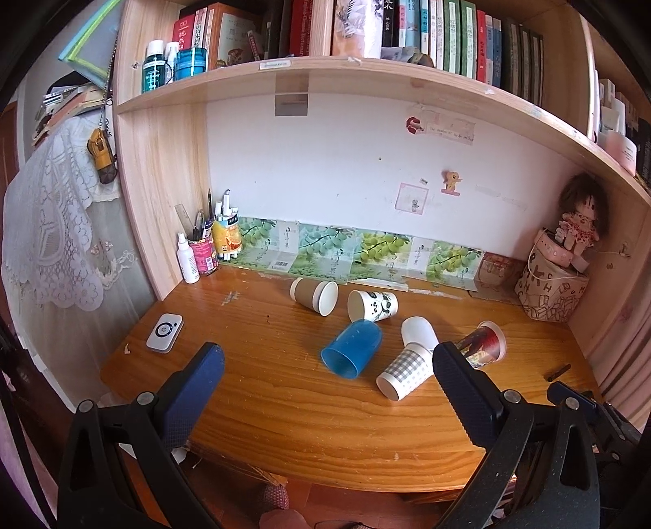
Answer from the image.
Query: How far from the point at (376,275) is the point at (347,283)? [centimeters]
Result: About 8.8 cm
Query: Less than 26 cm from the camera: is that where the point at (347,283) is? Write 1 for yes and 0 for no.
Result: 0
Query: Can you tell if the point at (477,138) is more than 28 cm away from the camera? Write 1 for yes and 0 for no.
Result: 1
